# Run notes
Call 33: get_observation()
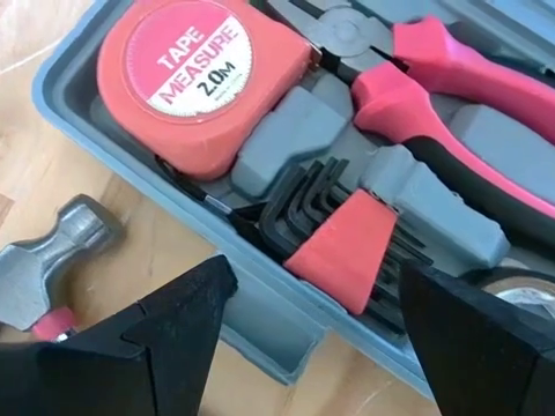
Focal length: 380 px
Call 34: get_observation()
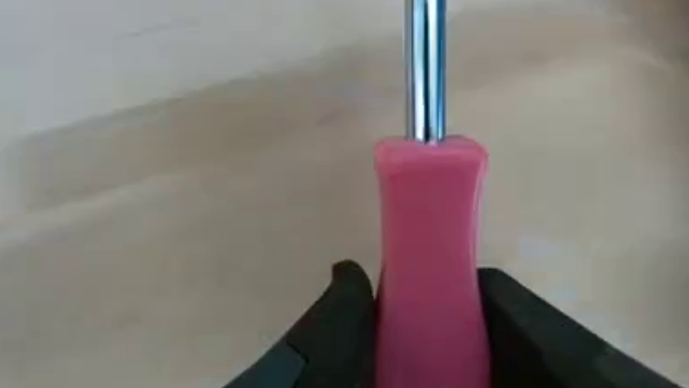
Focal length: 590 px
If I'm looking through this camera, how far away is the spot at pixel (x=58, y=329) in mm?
118
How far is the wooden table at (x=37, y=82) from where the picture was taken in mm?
113
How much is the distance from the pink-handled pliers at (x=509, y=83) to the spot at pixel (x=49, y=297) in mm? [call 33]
165
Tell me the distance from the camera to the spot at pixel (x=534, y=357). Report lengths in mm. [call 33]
56
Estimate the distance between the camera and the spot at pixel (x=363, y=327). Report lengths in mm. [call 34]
79
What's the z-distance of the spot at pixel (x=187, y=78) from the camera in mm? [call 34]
119
